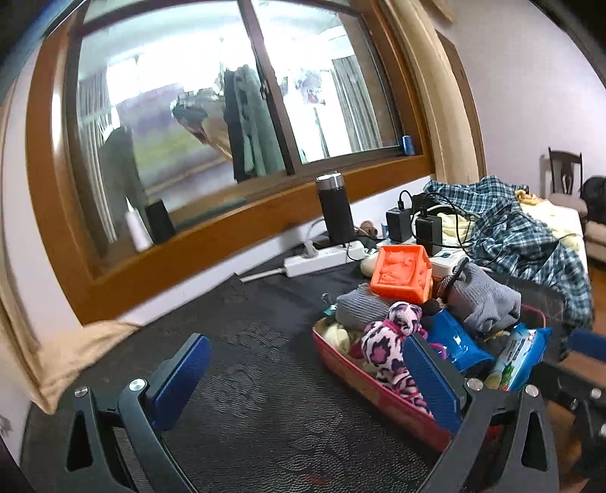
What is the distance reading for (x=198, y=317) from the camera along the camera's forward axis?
1.499 ft

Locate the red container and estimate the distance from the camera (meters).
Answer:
(374,383), 0.181 meters

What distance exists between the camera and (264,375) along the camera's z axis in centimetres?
28.7

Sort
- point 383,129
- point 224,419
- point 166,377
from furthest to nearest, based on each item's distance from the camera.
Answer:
1. point 383,129
2. point 224,419
3. point 166,377

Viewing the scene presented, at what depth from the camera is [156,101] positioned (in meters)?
1.066

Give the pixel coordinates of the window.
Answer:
(212, 114)

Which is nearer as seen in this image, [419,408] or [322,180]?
[419,408]

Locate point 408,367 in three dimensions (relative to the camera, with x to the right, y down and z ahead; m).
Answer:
(0.050, 0.050, 0.100)

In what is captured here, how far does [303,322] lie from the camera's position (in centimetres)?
37.3

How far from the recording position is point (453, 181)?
102.1cm

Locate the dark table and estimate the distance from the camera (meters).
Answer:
(247, 342), 0.360 meters

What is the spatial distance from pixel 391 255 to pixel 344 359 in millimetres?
121

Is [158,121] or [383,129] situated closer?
[383,129]

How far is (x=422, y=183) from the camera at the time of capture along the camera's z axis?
3.458 feet

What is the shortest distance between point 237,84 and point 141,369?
103.5 centimetres

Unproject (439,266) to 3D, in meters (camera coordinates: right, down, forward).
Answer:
(0.229, 0.000, 0.356)

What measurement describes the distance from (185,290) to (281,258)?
11.02 inches

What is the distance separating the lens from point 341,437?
0.185 metres

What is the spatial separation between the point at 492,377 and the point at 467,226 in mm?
527

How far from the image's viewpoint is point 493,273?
328 mm
